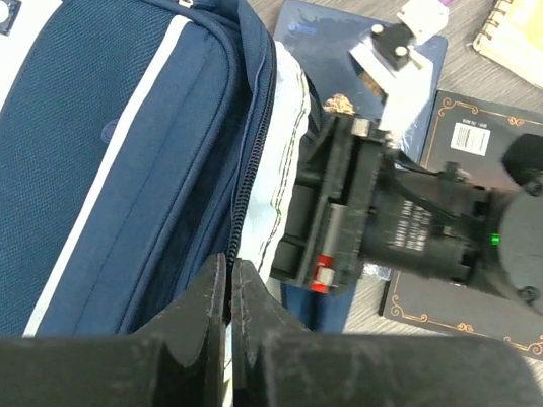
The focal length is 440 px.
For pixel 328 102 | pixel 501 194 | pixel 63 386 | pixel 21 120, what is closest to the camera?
pixel 63 386

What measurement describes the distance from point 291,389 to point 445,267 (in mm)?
219

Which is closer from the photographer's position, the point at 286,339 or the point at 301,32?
the point at 286,339

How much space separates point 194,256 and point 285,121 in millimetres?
98

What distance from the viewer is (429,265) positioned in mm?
235

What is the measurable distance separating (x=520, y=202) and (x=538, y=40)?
12.98 inches

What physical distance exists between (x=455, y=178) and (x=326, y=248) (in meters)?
0.077

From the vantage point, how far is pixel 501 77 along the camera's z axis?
0.420m

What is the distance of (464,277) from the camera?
0.234m

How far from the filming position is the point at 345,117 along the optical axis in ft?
0.799

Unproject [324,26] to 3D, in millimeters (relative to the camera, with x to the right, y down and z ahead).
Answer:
(45, -156, 393)

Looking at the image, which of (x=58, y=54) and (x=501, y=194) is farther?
(x=58, y=54)

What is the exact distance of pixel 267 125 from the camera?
17.8cm

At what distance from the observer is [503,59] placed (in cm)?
41.3

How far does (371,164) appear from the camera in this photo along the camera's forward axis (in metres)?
0.233

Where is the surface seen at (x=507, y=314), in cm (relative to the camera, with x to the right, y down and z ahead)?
(20.3, 9.6, 39.3)

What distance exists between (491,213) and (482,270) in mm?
35

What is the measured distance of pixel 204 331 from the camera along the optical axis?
82mm

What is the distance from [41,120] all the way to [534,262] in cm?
25.6

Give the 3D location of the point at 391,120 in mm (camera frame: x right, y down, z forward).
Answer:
(66, -47, 254)

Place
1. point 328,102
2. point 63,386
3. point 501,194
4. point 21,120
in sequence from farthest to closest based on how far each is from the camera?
point 328,102 > point 21,120 > point 501,194 > point 63,386

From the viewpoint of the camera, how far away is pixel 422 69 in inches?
9.93
